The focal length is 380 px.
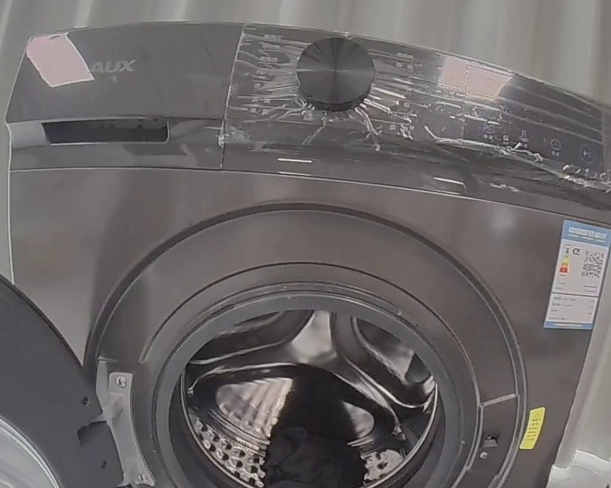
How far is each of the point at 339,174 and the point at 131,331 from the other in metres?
0.229

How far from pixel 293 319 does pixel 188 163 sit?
359mm

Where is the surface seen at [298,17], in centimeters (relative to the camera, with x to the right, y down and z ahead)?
(-3.3, -44.0, 70.7)

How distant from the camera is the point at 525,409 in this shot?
0.319m

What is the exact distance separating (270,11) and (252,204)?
0.576 metres

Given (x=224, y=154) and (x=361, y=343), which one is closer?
(x=224, y=154)

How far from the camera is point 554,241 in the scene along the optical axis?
0.298 m

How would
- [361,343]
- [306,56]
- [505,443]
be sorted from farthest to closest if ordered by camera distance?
[361,343], [505,443], [306,56]

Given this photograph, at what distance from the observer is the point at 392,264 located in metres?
0.317

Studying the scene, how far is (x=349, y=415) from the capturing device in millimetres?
660

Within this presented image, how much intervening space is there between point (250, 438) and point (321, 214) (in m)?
0.511

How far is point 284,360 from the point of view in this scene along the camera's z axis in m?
0.638

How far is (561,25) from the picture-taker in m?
0.672

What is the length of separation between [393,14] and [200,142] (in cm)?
59.8

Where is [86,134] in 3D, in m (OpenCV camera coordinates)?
(-0.185, -0.094, 0.308)

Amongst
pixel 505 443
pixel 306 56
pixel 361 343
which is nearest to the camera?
pixel 306 56

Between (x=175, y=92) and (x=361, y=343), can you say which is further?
(x=361, y=343)

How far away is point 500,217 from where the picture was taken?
0.978 feet

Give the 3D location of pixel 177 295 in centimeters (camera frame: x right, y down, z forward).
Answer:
(-11.2, 4.2, 33.0)

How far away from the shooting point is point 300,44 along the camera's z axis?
0.972ft

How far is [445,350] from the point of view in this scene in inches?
12.81

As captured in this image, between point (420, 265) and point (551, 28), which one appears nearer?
point (420, 265)

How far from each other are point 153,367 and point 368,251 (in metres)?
0.223
